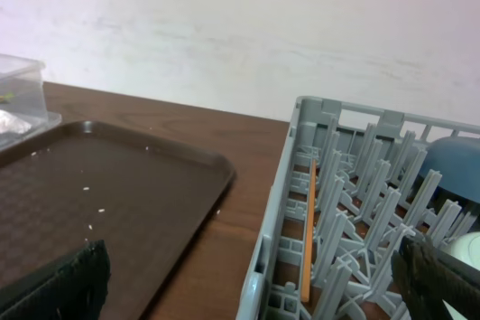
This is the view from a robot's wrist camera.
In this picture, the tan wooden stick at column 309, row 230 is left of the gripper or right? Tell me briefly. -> I'm going with right.
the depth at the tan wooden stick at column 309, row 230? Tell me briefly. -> 12.4 in from the camera.
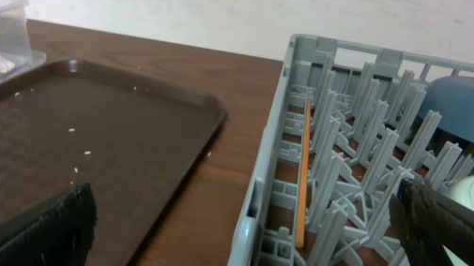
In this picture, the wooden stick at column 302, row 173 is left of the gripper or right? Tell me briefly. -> I'm going with right.
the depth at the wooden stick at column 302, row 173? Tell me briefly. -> 12.4 in from the camera.
